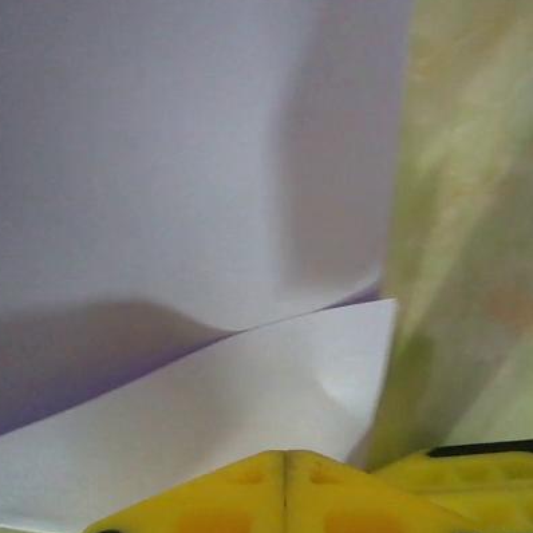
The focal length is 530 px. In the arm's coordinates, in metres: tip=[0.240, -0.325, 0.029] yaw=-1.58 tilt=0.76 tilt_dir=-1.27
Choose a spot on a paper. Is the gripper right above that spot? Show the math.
Paper: at (296, 382)
Spot straight below the gripper: (235, 411)
Offset right in the picture ≈ 0.016 m
Offset up in the picture ≈ 0.001 m
Picture right, in the arm's axes = (cos(yaw), sin(yaw)) = (cos(-1.58), sin(-1.58)) = (-0.009, -1.000)
Picture up, in the arm's axes = (-sin(yaw), cos(yaw)) = (1.000, -0.009)
Move = offset right × picture right + offset up × picture up = 0.016 × (-0.009, -1.000) + 0.001 × (1.000, -0.009) = (0.001, -0.016) m
Target = tip + move = (0.240, -0.325) + (0.001, -0.016) = (0.241, -0.341) m
Distance to move = √(0.001² + (-0.016)²) = 0.016 m
Lined up (within 0.02 m)? 0.016 < 0.02, so yes
